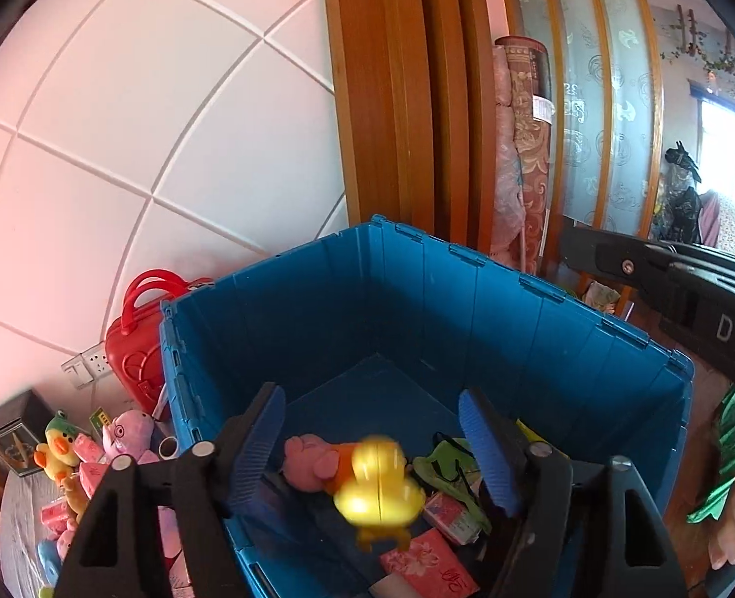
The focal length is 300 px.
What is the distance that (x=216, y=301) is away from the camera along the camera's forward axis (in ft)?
1.387

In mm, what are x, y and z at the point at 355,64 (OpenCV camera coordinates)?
(-25, -493, 496)

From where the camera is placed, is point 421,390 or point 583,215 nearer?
point 421,390

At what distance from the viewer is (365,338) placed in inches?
25.12

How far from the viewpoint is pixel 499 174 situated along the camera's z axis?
2.752 feet

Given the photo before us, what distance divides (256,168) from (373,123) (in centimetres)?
27.8

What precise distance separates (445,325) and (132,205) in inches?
25.64

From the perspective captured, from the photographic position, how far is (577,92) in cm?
78.0

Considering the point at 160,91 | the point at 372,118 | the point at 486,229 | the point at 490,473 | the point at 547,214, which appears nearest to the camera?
the point at 490,473

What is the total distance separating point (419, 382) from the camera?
58.5 cm

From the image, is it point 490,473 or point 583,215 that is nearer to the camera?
point 490,473

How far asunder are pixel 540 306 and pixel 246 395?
499 millimetres

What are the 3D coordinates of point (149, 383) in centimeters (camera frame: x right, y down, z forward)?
(-42.8, 16.1, 46.3)

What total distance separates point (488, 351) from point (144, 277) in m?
0.639

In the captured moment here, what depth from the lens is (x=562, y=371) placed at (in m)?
0.319

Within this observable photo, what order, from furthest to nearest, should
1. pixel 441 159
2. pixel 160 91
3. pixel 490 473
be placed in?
1. pixel 441 159
2. pixel 160 91
3. pixel 490 473

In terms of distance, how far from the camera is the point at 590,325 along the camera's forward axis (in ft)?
0.898

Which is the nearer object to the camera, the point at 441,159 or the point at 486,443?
the point at 486,443

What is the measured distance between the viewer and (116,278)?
491mm

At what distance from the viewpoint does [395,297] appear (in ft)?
1.828

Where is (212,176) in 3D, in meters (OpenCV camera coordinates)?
(-0.329, -0.263, 0.547)

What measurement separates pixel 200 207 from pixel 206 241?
7.7 centimetres

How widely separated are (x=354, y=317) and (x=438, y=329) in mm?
183
